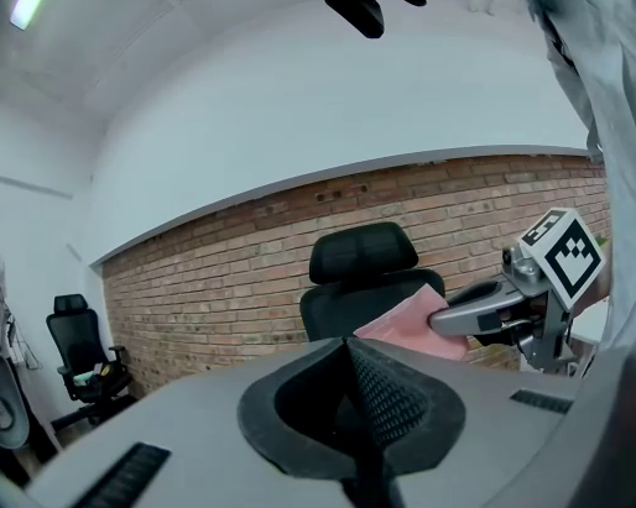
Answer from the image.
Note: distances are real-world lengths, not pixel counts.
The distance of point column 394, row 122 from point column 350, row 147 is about 23.3 cm.
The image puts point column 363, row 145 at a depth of 69.0 cm.
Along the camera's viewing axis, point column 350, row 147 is 70.1 cm out.
